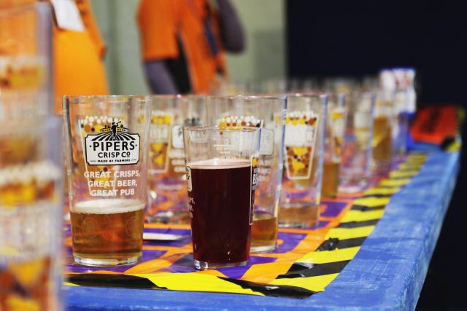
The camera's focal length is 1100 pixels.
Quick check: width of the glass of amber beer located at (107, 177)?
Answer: I'd say 3 inches.
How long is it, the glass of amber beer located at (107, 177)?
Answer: 6 inches end to end.
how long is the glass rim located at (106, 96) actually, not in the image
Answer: It measures roughly 3 inches.
